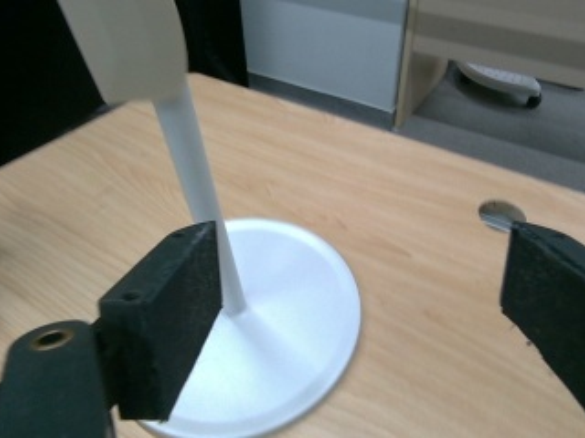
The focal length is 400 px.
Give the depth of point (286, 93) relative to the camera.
1847 mm
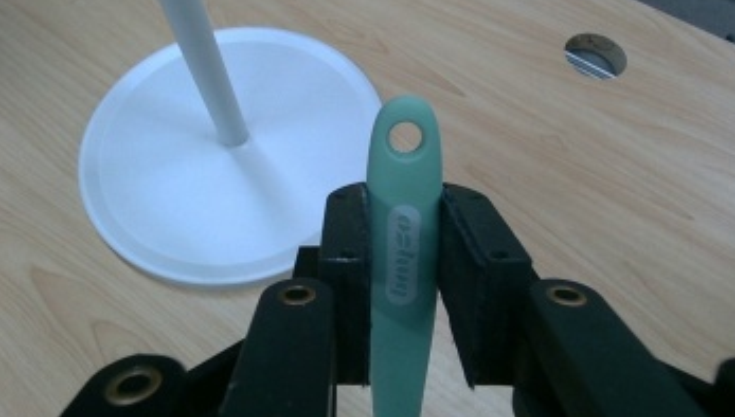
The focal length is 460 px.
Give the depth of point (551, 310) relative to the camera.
67 mm
